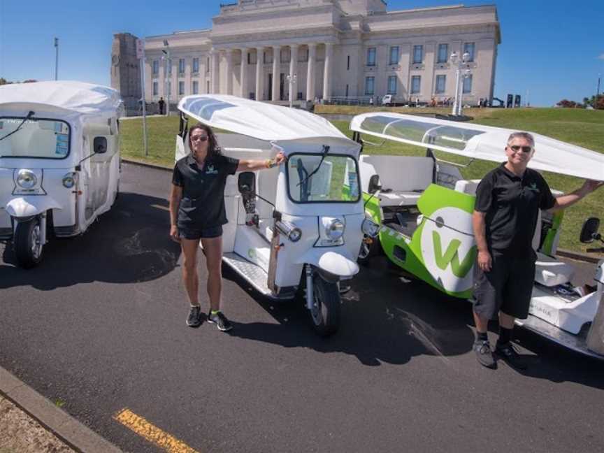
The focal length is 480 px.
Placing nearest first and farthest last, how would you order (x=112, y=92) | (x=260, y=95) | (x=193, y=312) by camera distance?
(x=193, y=312) → (x=112, y=92) → (x=260, y=95)

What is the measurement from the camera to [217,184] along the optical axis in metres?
4.70

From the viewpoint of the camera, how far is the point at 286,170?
17.1 feet

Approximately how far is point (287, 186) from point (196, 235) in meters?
1.12

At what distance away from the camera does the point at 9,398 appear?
3.57 metres

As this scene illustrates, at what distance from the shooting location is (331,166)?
215 inches

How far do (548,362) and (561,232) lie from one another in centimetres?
575

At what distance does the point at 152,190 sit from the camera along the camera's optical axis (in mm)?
12352

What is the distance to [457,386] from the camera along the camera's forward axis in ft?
13.8

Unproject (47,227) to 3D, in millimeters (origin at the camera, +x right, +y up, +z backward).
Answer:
(-3654, -15, -6914)

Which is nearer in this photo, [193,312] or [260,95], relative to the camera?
[193,312]

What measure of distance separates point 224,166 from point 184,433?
2.45 m

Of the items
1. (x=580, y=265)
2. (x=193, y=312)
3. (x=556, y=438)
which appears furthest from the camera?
(x=580, y=265)

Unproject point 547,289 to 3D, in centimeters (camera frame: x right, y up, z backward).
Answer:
(271, -70, -532)

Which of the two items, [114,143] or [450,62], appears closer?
[114,143]

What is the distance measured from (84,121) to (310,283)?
4634 mm

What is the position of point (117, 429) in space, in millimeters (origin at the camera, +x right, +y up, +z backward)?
(-1293, -1425, -3375)

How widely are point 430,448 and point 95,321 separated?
11.5ft

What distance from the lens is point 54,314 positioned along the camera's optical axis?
510 centimetres

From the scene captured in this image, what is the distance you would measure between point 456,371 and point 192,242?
9.20ft

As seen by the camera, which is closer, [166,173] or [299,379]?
[299,379]

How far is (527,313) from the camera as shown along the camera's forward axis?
15.0 feet

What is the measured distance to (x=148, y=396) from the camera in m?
3.77
